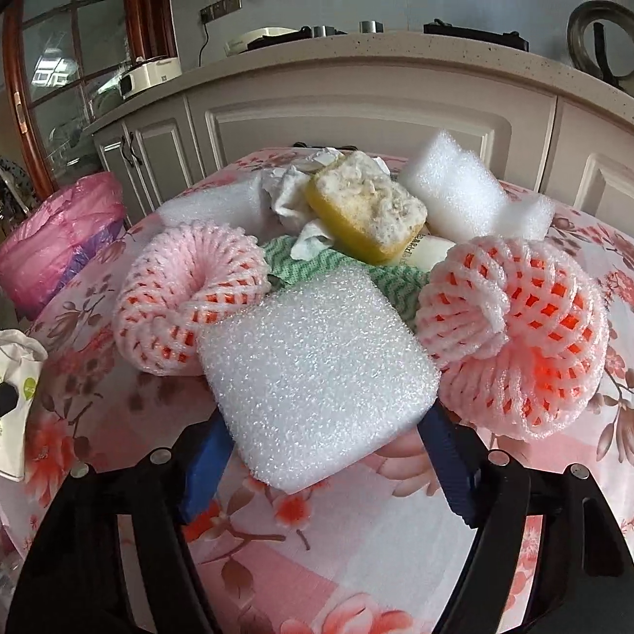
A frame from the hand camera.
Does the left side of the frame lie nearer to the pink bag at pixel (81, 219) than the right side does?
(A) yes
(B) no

A

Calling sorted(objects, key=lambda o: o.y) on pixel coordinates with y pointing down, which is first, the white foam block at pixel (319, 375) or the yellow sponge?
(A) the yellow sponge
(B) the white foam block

A

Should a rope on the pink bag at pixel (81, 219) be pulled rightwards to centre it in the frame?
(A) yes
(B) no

A

